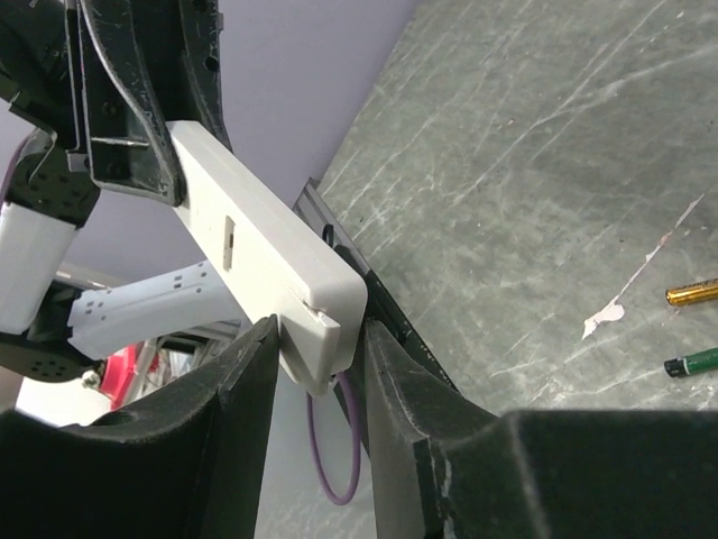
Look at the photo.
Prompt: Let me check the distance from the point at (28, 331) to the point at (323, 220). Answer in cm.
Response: 39.0 cm

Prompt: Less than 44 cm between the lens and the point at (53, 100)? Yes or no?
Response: Yes

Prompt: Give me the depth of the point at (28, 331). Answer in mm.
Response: 475 mm

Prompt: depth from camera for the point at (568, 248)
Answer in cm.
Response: 37.1 cm

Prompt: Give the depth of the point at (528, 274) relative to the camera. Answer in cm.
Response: 39.1 cm

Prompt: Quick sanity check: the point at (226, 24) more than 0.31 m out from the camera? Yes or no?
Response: Yes

